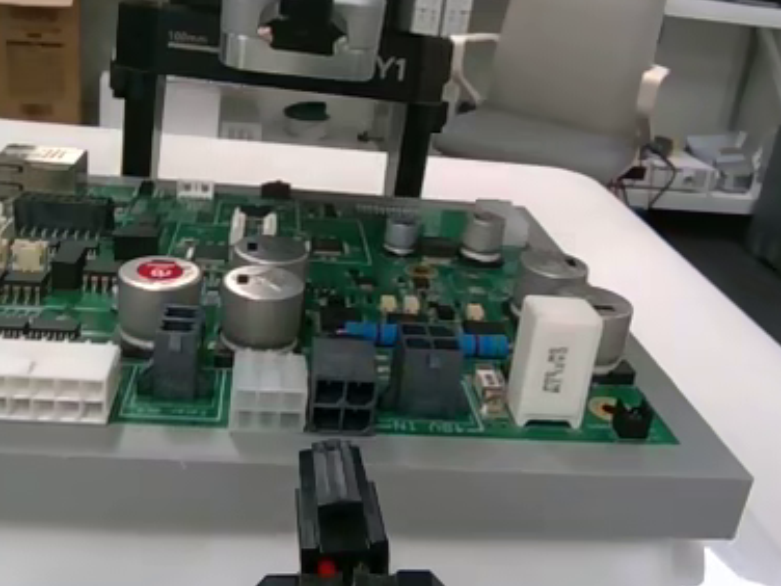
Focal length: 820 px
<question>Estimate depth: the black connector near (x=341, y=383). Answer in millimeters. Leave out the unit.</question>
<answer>156</answer>
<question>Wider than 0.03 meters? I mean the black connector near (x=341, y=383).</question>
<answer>no</answer>
